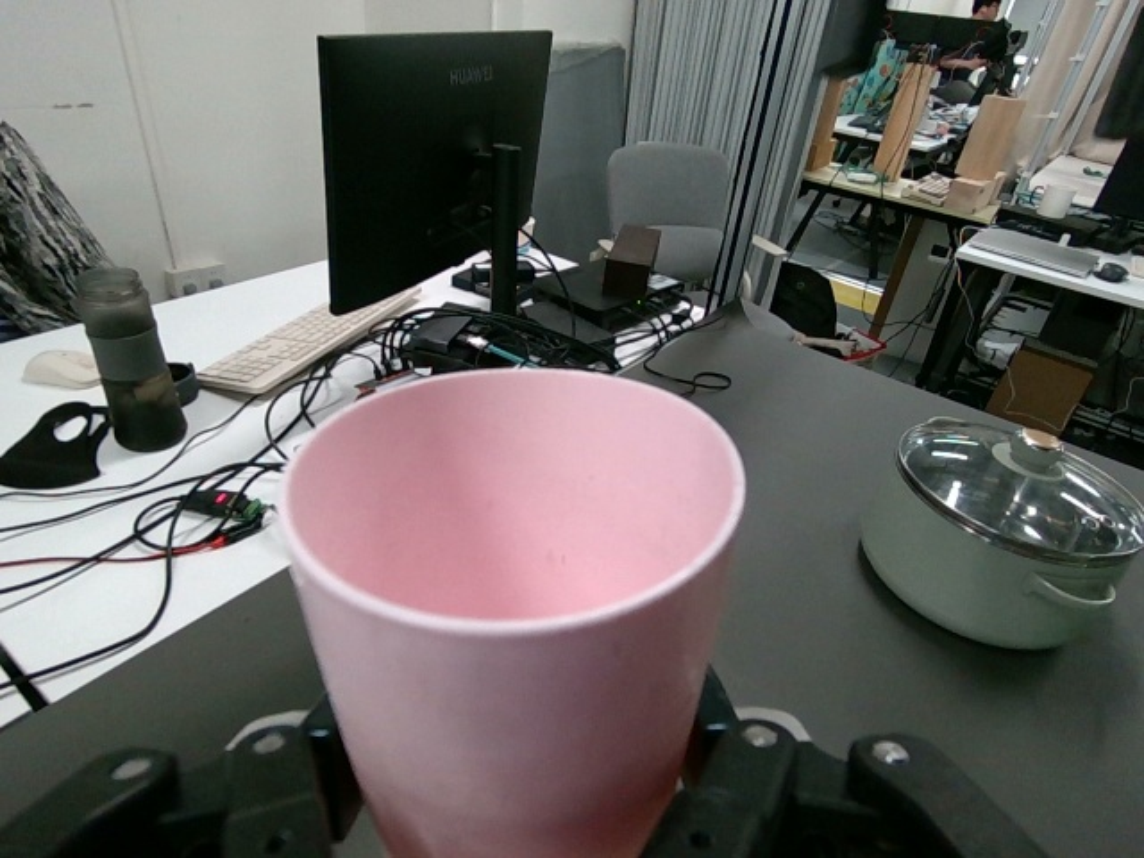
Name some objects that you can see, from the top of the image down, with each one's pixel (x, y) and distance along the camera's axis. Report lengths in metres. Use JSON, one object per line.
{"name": "black computer monitor", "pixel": [431, 142], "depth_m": 0.907}
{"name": "white keyboard", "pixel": [933, 188], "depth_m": 2.415}
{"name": "gray office chair", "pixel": [681, 192], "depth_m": 2.231}
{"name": "brown box", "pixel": [964, 195], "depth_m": 2.304}
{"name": "silver laptop", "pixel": [1073, 261], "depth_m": 1.989}
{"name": "brown box", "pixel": [630, 265], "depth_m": 1.242}
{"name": "dark water bottle", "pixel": [113, 306], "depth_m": 0.762}
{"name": "white keyboard", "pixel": [261, 365], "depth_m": 1.012}
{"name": "white computer mouse", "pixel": [63, 369], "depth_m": 0.953}
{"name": "brown box", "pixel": [1041, 386], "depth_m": 2.601}
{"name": "black face mask", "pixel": [38, 460], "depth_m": 0.808}
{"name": "green pot with lid", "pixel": [992, 535], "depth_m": 0.636}

